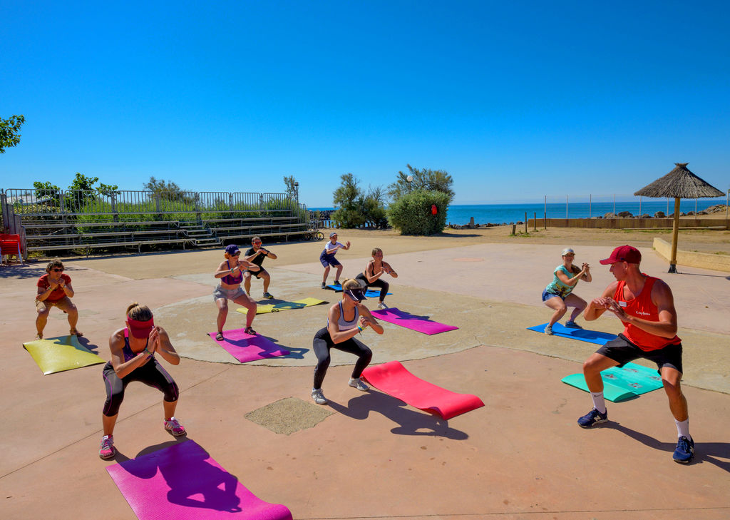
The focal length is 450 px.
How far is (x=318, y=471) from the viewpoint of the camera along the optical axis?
11.6 feet

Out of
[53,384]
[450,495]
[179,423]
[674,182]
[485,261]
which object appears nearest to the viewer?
[450,495]

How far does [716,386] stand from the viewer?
5.00 m

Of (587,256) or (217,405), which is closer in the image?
(217,405)

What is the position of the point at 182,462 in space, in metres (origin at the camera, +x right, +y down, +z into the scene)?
(-1.47, 1.63, 3.63)

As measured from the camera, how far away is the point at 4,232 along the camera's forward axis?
19.1 metres

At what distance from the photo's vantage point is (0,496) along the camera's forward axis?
10.5ft

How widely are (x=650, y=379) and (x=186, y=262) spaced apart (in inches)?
644

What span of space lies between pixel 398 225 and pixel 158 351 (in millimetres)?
29731

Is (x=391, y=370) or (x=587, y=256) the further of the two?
(x=587, y=256)

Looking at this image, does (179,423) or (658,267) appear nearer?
(179,423)

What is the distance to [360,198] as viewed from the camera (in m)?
39.9

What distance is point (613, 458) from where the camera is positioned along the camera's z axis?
3648 millimetres

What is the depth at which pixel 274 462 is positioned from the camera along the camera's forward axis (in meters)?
3.65

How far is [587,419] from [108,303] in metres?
9.46

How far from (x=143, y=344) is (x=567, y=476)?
3588 millimetres

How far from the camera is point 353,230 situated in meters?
37.9

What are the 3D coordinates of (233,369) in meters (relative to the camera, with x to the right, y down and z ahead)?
(-1.69, 1.41, 5.79)

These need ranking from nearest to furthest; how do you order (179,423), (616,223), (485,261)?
(179,423) → (485,261) → (616,223)

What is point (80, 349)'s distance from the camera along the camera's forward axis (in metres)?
6.40

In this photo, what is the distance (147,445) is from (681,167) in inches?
616

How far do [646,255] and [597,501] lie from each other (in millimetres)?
17846

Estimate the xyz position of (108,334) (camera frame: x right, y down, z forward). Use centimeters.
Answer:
(-417, 122, 732)
